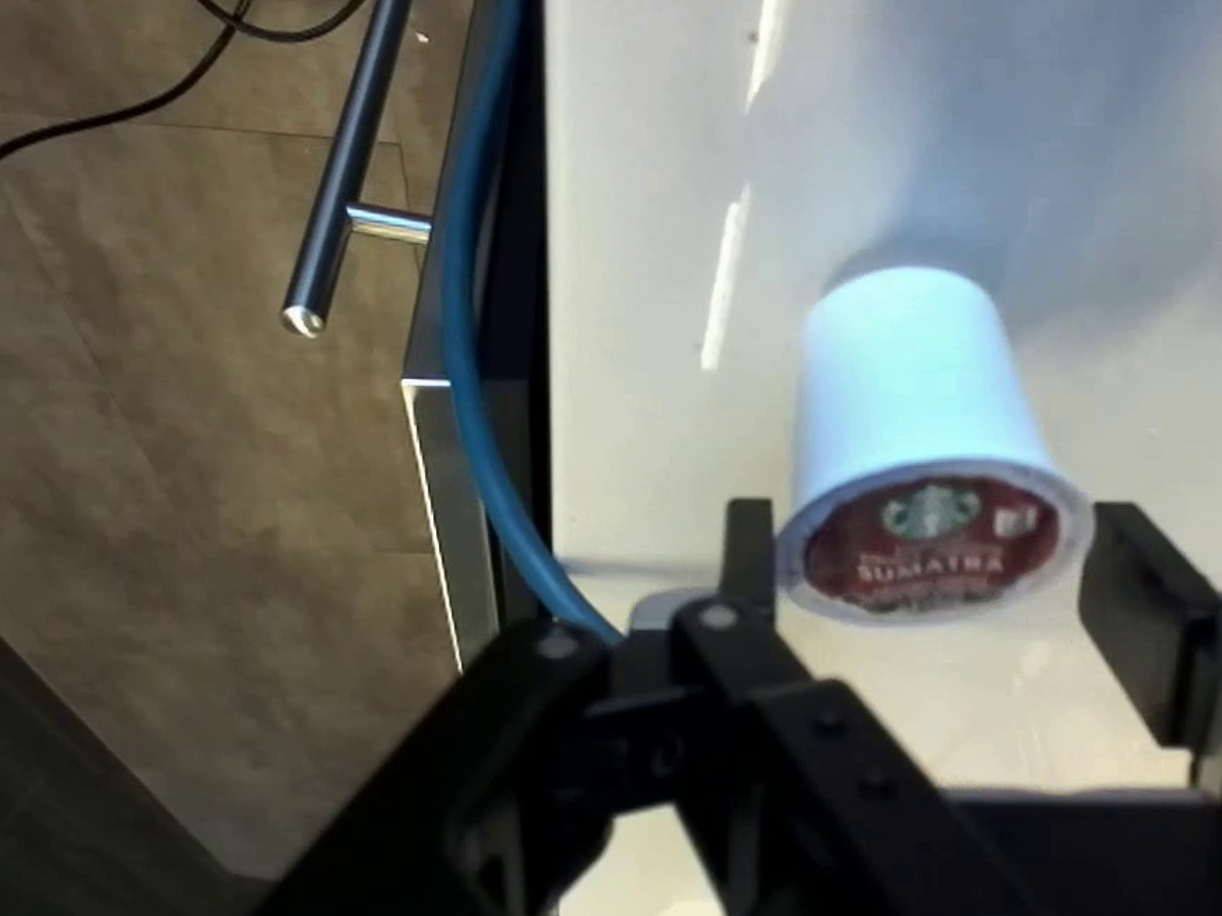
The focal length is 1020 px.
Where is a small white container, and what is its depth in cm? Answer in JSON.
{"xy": [938, 522], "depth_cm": 15.5}
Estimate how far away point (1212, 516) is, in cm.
25.8
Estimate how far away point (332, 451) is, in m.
1.652
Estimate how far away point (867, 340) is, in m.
0.162
